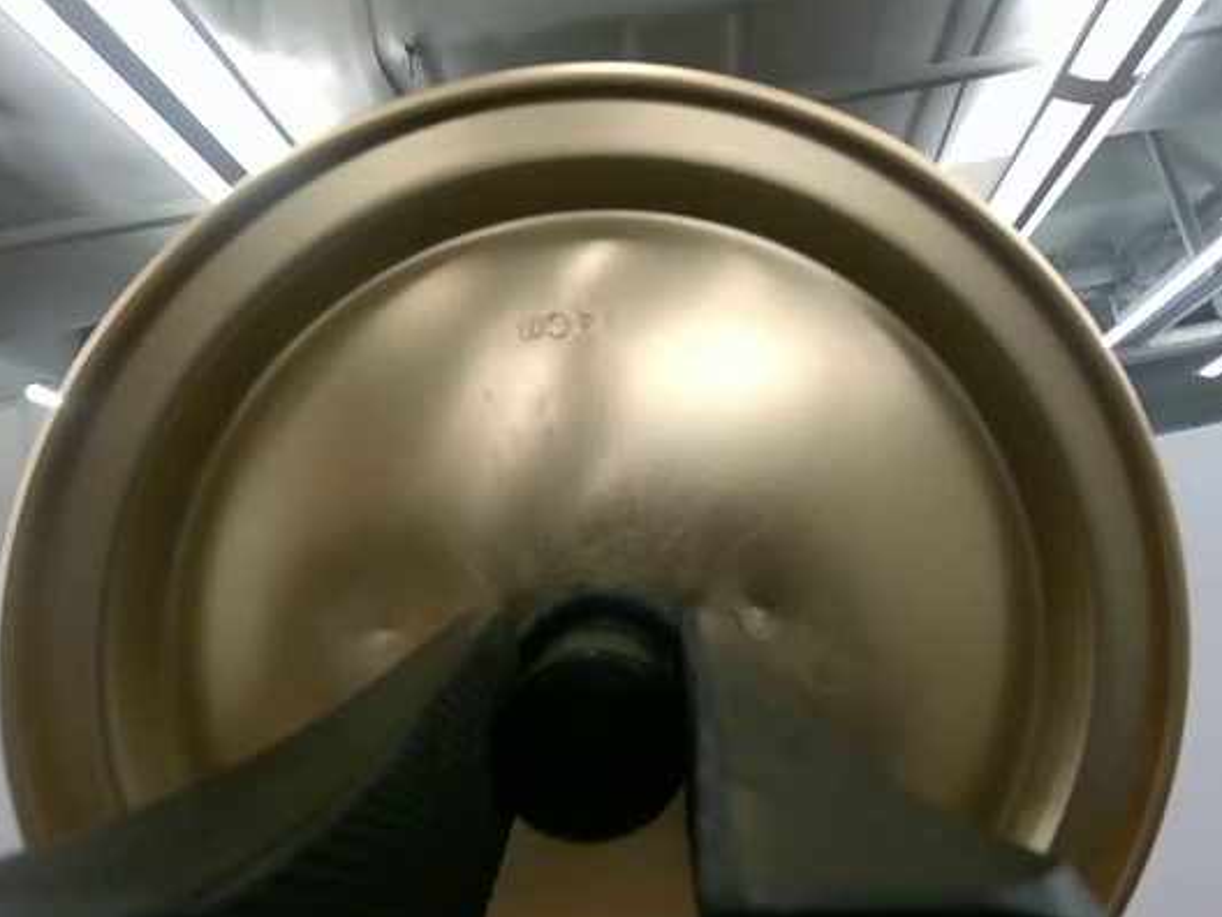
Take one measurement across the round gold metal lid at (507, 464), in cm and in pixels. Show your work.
Actual size ≈ 17.4 cm
Edges: (48, 435), (1168, 507)
Size in pixels = √((1168 − 48)² + (507 − 435)²) = 1122 px
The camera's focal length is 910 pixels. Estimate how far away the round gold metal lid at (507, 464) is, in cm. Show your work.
Distance = focal length × actual size ÷ size in pixels = 910 × 17.4 ÷ 1122 = 14.1 cm
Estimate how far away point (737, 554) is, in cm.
14.3
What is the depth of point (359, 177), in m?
0.142
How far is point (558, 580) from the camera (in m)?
0.140
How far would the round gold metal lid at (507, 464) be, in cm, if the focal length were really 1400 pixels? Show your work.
Distance = focal length × actual size ÷ size in pixels = 1400 × 17.4 ÷ 1122 = 21.7 cm
